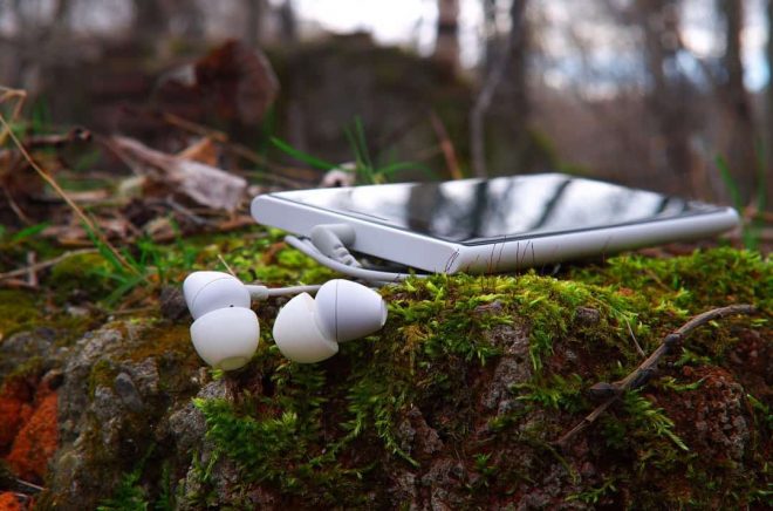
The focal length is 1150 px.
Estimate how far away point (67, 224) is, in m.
0.383
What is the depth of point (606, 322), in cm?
23.6
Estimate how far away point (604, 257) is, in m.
0.291
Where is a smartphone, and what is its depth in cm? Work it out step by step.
Location: (493, 219)
Edge pixels: (254, 216), (736, 223)
Span in pixels = √((736 - 254)² + (223 - 216)²) = 482 px
Real span ≈ 11.9 cm
Depth = focal length · real span / span in pixels = 1150 · 11.9 / 482 = 28.4 cm
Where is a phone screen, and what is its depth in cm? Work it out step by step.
Location: (498, 205)
Edge pixels: (273, 195), (719, 209)
Span in pixels = √((719 - 273)² + (209 - 195)²) = 446 px
Real span ≈ 11.5 cm
Depth = focal length · real span / span in pixels = 1150 · 11.5 / 446 = 29.7 cm
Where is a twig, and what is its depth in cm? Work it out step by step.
Location: (650, 363)
Edge pixels: (554, 443), (751, 305)
Span in pixels = √((751 - 554)² + (443 - 305)²) = 241 px
Real span ≈ 4.7 cm
Depth = focal length · real span / span in pixels = 1150 · 4.7 / 241 = 22.4 cm
